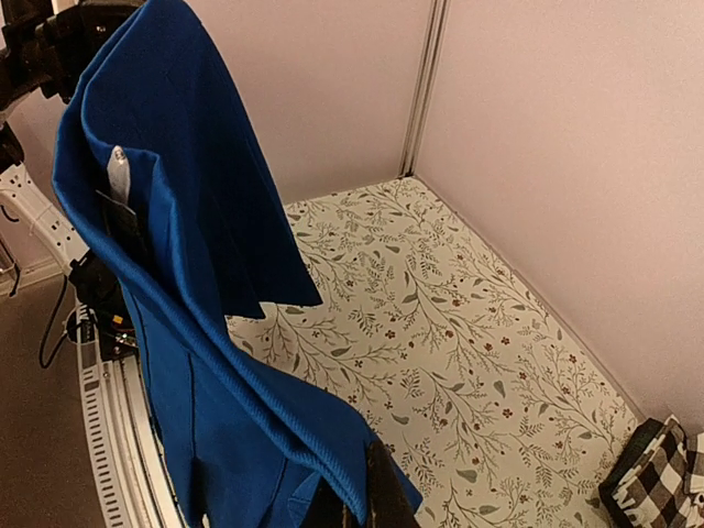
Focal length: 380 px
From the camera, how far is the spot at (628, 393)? ~55.7 centimeters
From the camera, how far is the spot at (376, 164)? ~96.2 centimeters
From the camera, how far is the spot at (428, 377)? ~56.9 centimeters
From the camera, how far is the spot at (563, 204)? ~62.0 centimeters
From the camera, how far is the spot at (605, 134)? ~50.1 centimeters
